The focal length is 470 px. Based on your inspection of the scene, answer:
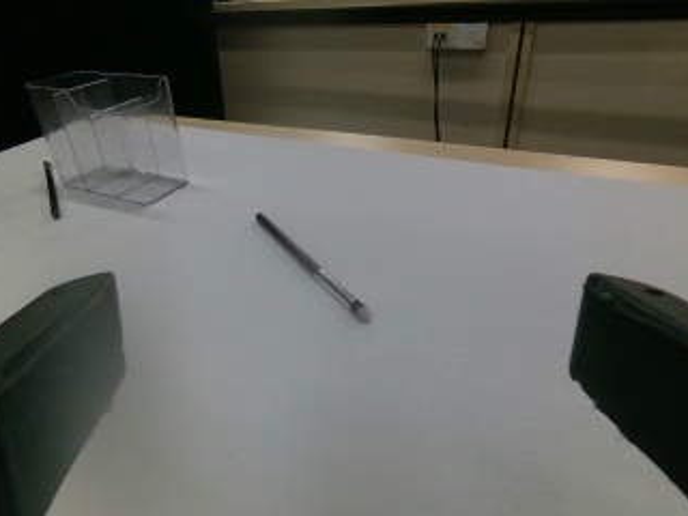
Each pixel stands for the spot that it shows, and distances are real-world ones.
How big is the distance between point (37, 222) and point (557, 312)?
0.408 m

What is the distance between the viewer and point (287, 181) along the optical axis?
43.7cm

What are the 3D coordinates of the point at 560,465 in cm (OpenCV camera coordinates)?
(8.5, 8.2, 19.1)

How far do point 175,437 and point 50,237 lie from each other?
25.0 centimetres

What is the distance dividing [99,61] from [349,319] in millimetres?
1062

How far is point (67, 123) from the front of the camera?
394 mm

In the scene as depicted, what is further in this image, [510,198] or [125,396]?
[510,198]

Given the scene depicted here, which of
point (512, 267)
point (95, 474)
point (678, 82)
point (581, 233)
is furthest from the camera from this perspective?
point (678, 82)

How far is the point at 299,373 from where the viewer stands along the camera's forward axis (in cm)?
23.5

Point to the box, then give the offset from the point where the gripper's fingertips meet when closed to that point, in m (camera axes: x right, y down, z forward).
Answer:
(108, 136), offset (-0.198, -0.109, 0.266)

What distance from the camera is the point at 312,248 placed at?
0.337 meters

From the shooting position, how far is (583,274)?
299 mm

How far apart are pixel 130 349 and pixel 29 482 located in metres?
0.212

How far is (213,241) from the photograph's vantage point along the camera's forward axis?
35.0 centimetres

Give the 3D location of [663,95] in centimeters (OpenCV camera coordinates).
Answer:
(85.2, -43.6, 132.0)

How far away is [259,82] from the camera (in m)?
1.701

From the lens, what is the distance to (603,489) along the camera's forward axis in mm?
182

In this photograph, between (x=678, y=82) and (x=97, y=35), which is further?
(x=678, y=82)
